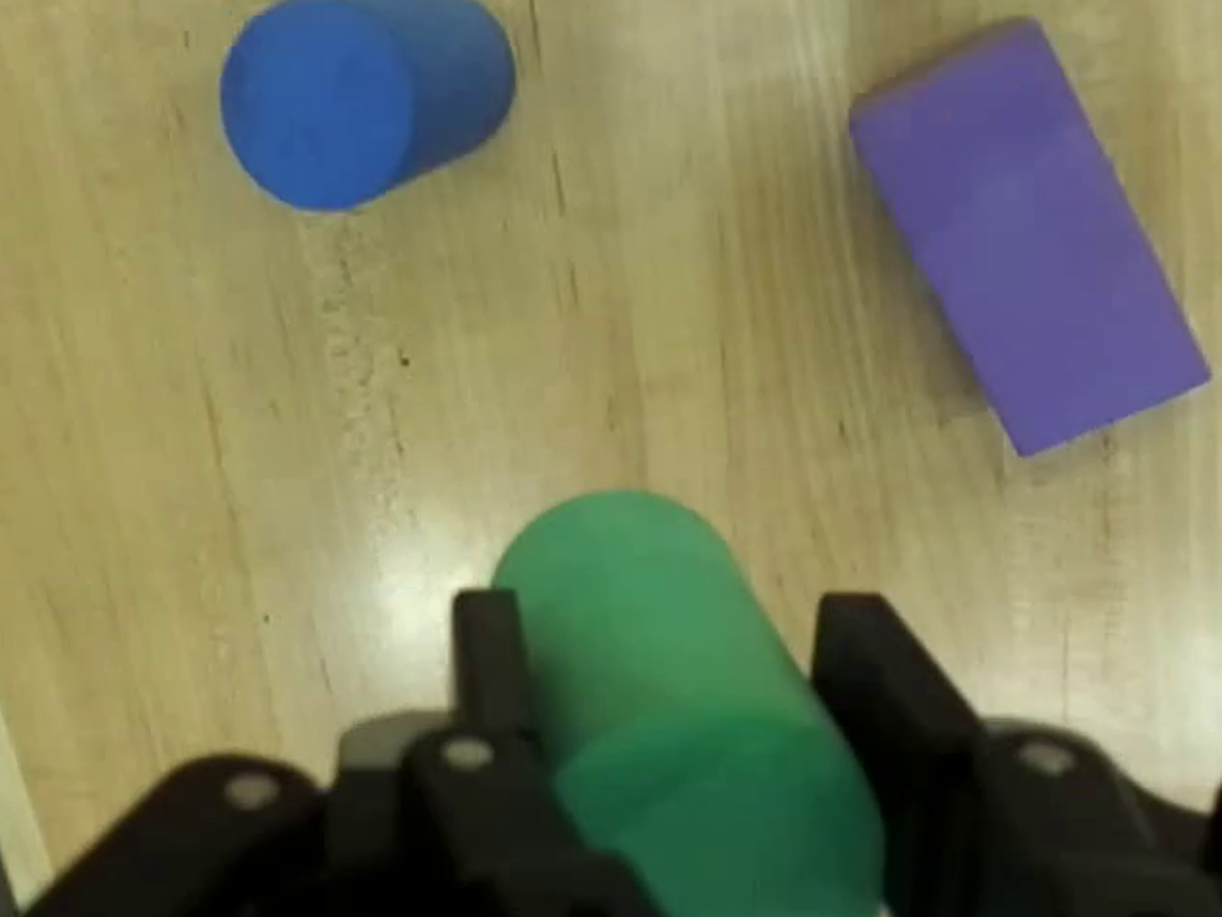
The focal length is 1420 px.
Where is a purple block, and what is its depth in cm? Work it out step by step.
Pixel: (979, 145)
Edge pixels: (938, 64), (1116, 420)
Span in pixels = sqrt((1116 - 938)^2 + (420 - 64)^2) = 398 px
True span: about 7.7 cm
Distance from the camera = focal length * true span / span in pixels = 1420 * 7.7 / 398 = 27.5 cm
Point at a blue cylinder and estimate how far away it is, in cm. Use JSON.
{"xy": [369, 74], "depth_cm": 25.8}
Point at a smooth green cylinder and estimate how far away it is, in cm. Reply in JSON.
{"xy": [713, 788], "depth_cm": 13.8}
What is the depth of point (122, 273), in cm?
37.5
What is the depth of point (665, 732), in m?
0.138
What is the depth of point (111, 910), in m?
0.101
